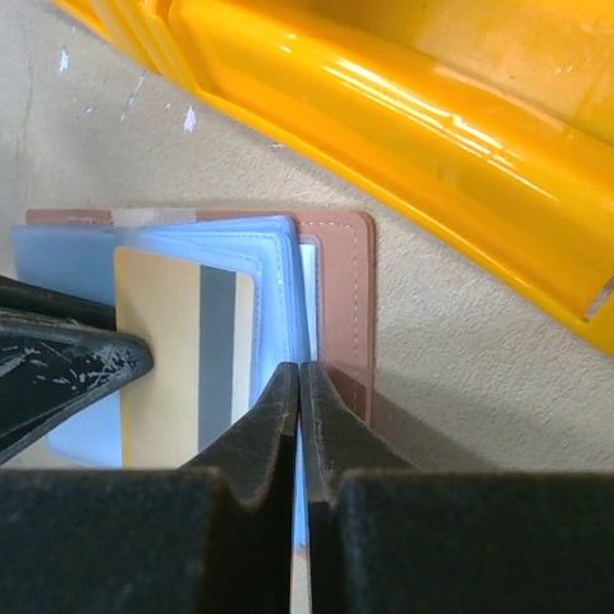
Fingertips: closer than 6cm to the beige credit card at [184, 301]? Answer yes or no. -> Yes
